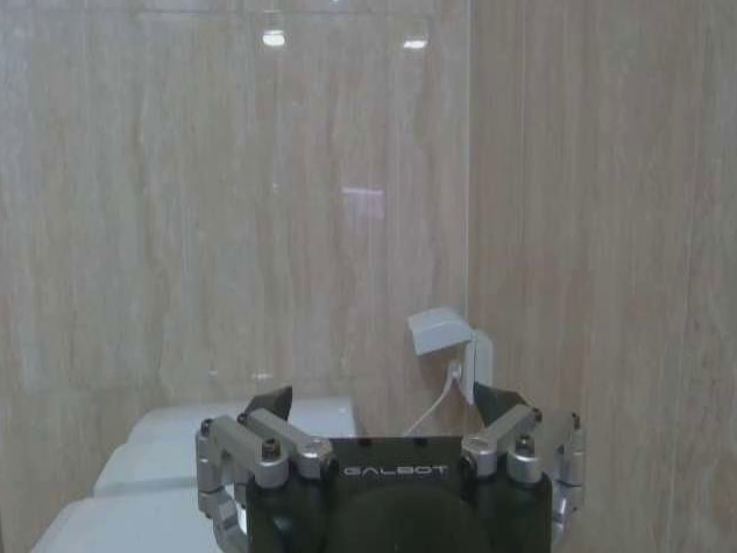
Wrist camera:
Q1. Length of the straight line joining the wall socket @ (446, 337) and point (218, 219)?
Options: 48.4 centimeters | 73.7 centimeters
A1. 48.4 centimeters

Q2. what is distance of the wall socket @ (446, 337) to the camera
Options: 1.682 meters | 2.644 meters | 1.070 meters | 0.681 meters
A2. 0.681 meters

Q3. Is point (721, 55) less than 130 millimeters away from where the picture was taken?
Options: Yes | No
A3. No

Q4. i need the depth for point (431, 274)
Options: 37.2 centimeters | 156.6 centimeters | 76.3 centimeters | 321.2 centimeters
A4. 76.3 centimeters

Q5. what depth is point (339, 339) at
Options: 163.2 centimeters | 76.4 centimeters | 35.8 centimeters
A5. 76.4 centimeters

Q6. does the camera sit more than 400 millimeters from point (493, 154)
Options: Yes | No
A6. Yes

